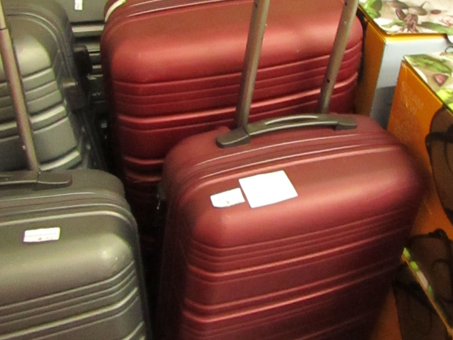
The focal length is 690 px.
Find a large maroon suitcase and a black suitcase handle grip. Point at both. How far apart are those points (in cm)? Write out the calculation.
Large maroon suitcase: at (284, 192), depth: about 85.9 cm
Black suitcase handle grip: at (285, 124), depth: about 93.7 cm
Difference across the image: about 7.9 cm
Depth difference = 93.7 - 85.9 = 7.8 cm
Straight-line distance = sqrt(difference across the image^2 + depth difference^2) = sqrt(7.9^2 + 7.8^2) = 11.1 cm
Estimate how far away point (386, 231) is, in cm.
96.2
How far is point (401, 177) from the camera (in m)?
0.919
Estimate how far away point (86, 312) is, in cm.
81.4
